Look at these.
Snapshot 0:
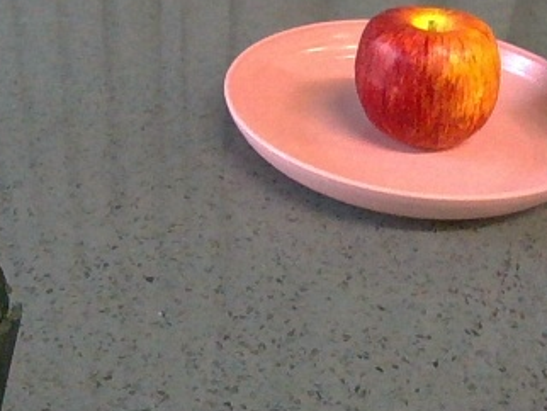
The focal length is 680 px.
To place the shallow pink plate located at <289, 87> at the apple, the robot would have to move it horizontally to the right in the image.
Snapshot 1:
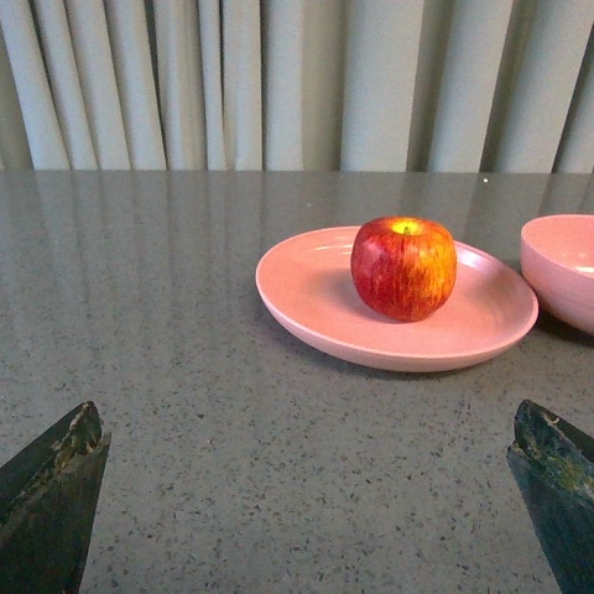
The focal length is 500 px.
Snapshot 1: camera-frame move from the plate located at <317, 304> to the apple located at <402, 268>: 47mm to the right, 23mm up and 55mm back
